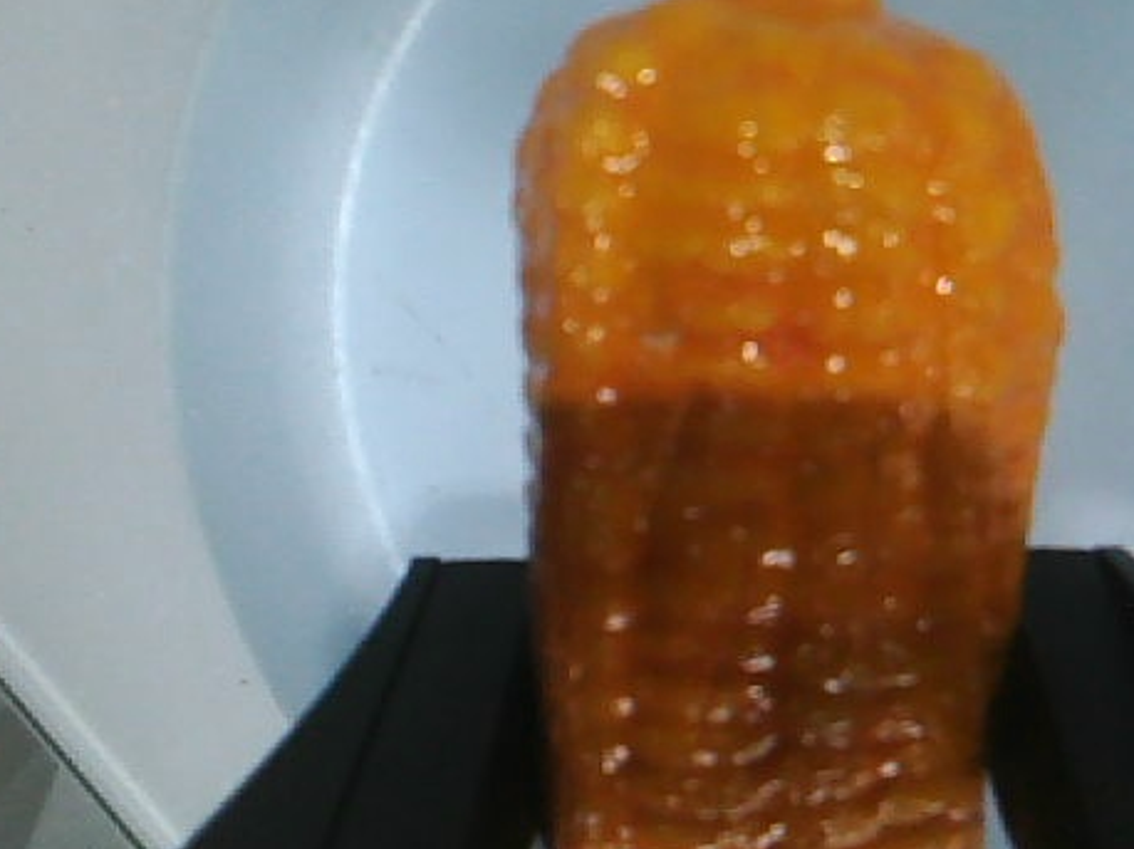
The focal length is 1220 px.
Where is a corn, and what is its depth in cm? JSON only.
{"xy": [788, 233], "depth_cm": 8.6}
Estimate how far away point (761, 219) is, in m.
0.09
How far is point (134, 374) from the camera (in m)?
0.18
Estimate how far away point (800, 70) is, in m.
0.09
